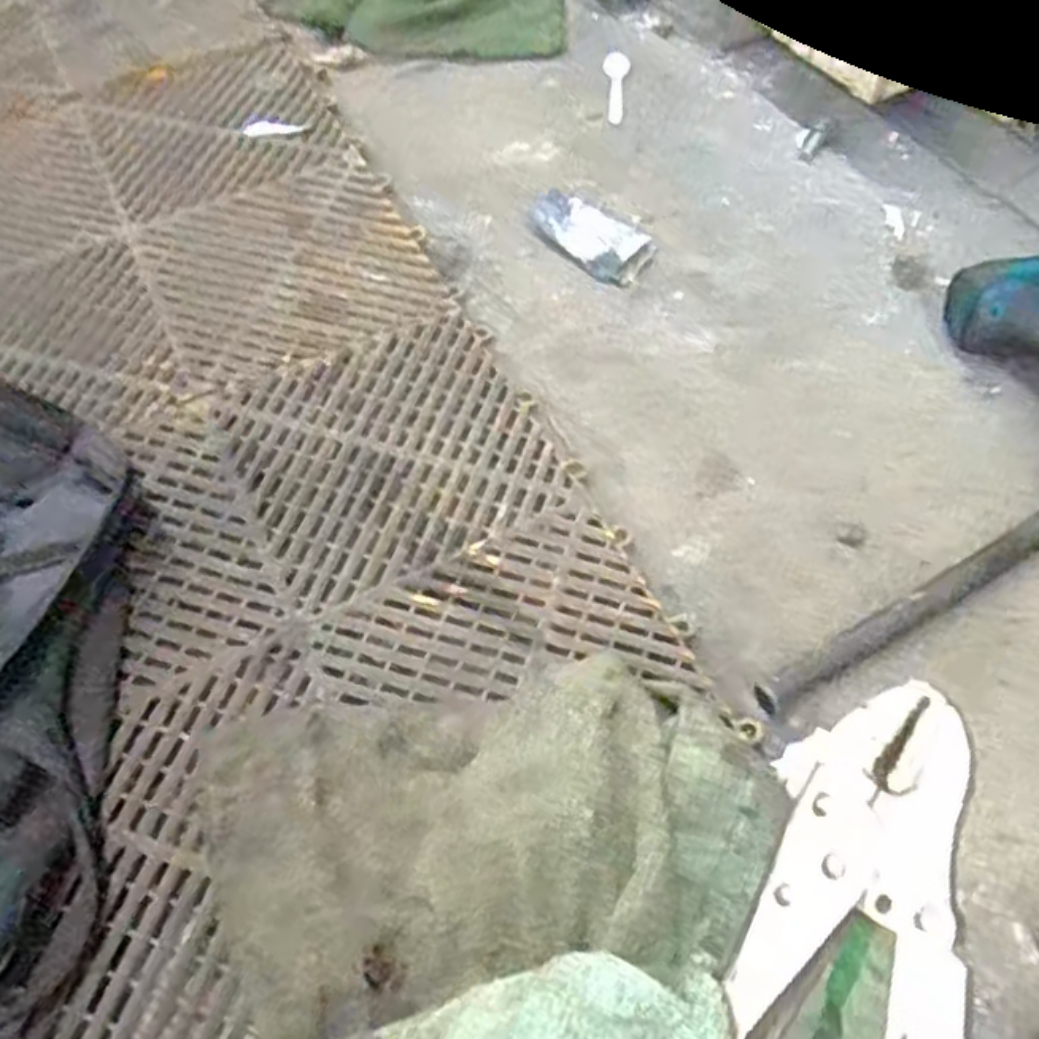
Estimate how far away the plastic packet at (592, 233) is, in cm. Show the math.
Edge pixels: (534, 203), (643, 269)
True span across the line of sight ~ 10.0 cm
Span in the image = sqrt((643 - 534)**2 + (269 - 203)**2) = 127 px
Focal length ~ 980 px
Depth = focal length * true span / span in the image = 980 * 10.0 / 127 = 77.2 cm
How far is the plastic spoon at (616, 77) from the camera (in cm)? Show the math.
Edge pixels: (616, 50), (616, 125)
True span across the line of sight ~ 6.9 cm
Span in the image = 125 - 50 = 75 px
Depth = focal length * true span / span in the image = 980 * 6.9 / 75 = 90.2 cm
